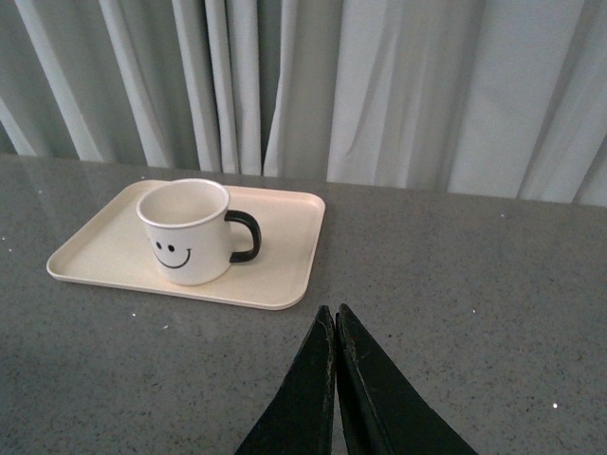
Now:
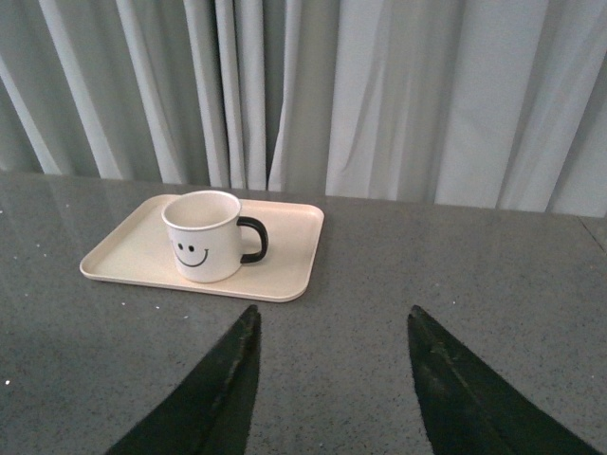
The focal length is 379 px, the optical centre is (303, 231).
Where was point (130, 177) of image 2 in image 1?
[111, 159]
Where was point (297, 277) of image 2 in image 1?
[294, 279]
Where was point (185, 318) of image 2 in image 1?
[165, 328]
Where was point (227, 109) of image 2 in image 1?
[216, 84]
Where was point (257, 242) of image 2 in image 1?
[249, 238]
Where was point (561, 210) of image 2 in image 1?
[590, 202]
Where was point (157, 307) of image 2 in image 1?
[134, 315]
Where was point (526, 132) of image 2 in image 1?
[558, 112]
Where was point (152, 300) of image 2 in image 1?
[128, 305]
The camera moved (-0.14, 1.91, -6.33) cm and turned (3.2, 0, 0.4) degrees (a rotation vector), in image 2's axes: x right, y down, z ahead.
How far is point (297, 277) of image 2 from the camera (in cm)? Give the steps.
Same point in image 1: (294, 279)
Lens distortion: small
Without the rotation = (294, 279) rotated by (-3.2, 0, -0.4) degrees = (294, 301)
Parallax in y = 301 - 277 = 24 px
Pixels from centre = 301 - 231 = 70 px
Depth = (focal length · move down - pixels from centre · move ahead) / parallax = (379 · 1.91 - 70 · (-6.33)) / 24 = (723.89 - (-443.1)) / 24 = 1166.99 / 24 = 48.6 cm
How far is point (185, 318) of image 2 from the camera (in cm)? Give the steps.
Same point in image 1: (165, 328)
Lens distortion: small
Without the rotation = (165, 328) rotated by (-3.2, 0, -0.4) degrees = (164, 352)
Parallax in y = 352 - 318 = 34 px
Pixels from centre = 352 - 231 = 121 px
Depth = (focal length · move down - pixels from centre · move ahead) / parallax = (379 · 1.91 - 121 · (-6.33)) / 34 = (723.89 - (-765.93)) / 34 = 1489.82 / 34 = 43.8 cm
